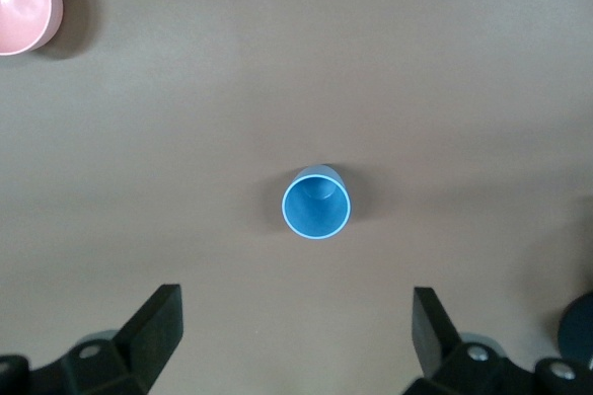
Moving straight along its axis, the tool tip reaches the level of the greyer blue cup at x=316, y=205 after 36.4 cm.
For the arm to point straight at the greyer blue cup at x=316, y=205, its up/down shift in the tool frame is 5.3 cm down.
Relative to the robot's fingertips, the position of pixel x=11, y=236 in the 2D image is higher.
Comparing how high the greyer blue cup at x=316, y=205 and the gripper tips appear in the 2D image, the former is higher.
